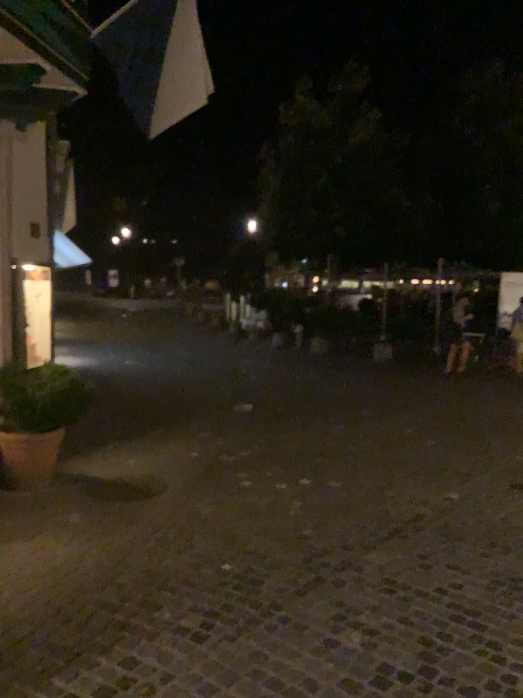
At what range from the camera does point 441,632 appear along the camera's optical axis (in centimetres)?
288

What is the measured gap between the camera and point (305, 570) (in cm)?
349

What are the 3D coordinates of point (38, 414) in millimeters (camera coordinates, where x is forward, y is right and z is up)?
(4664, -1764, -579)

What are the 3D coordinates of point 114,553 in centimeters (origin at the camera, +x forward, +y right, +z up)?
(366, -91, -132)

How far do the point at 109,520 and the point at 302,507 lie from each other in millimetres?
1447

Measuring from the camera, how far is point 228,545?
3.81 meters

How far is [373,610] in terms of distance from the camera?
3059mm

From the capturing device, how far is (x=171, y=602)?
10.1 ft

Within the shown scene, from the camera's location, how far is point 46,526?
4.05 meters

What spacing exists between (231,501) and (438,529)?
157 centimetres

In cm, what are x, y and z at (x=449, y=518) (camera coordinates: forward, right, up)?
(441, 142, -132)

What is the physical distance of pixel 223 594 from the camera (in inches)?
125

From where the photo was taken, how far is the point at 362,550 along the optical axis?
3785 mm

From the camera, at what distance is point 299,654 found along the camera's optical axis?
266 centimetres
